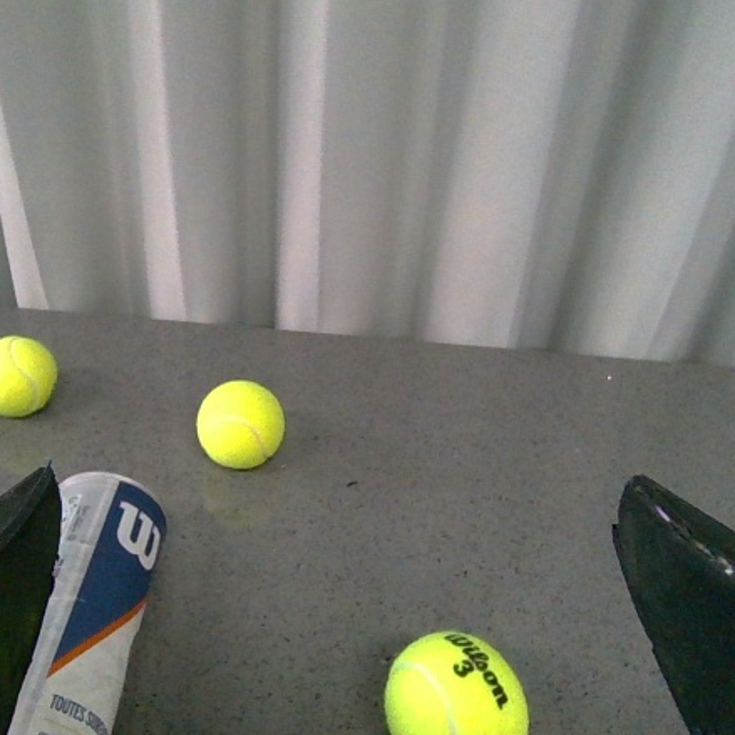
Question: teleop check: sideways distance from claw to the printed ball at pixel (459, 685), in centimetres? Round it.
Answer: My estimate is 8 centimetres right.

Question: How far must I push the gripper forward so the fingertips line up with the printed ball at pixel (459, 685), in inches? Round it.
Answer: Estimated 4 inches.

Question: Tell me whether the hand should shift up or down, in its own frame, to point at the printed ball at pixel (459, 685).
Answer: The gripper should go down.

